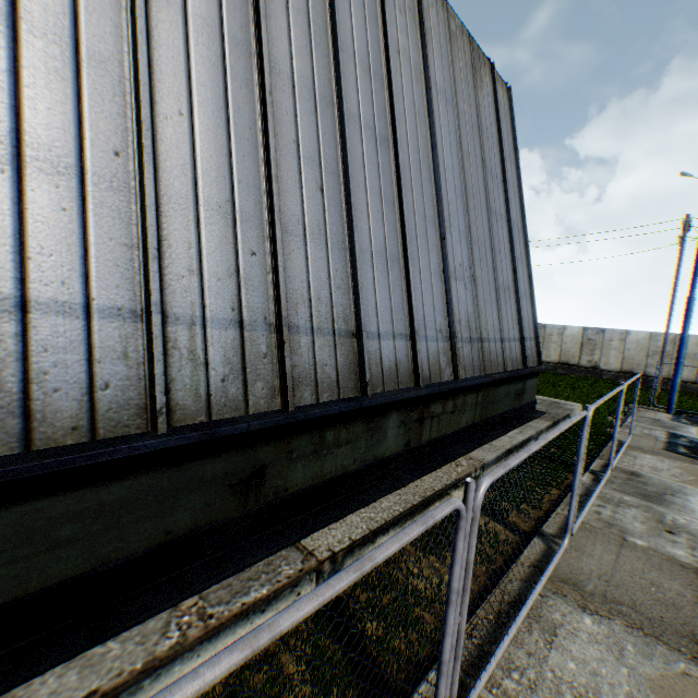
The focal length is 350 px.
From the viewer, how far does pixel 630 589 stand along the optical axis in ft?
14.9

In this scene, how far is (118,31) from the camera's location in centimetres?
335

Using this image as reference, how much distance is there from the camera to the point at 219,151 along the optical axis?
4.00m

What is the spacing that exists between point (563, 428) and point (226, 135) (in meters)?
5.13

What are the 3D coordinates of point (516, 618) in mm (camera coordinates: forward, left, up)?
(3701, -1775, -2863)

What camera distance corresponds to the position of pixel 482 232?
925 cm

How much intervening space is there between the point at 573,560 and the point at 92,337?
6579 mm

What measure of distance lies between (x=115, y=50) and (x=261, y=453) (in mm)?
4296

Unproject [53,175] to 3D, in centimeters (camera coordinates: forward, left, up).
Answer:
(289, 245, 144)

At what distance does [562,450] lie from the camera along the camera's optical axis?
962cm

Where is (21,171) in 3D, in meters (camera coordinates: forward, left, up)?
(2.75, 2.58, 1.40)

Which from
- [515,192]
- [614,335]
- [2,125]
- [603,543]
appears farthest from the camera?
[614,335]

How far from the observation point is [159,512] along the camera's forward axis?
334 centimetres

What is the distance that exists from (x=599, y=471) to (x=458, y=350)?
4.61 metres

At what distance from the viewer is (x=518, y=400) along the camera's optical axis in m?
10.5

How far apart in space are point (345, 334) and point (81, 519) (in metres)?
3.54

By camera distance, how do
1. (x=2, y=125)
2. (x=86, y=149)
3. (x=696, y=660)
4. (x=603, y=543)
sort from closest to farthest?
(x=2, y=125)
(x=86, y=149)
(x=696, y=660)
(x=603, y=543)

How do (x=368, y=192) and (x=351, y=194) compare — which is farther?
(x=368, y=192)

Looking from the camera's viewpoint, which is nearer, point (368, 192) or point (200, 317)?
point (200, 317)

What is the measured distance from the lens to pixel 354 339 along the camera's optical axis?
5309 mm

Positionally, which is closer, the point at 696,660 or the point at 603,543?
the point at 696,660

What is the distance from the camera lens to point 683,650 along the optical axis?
3703mm

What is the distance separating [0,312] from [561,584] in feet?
21.6
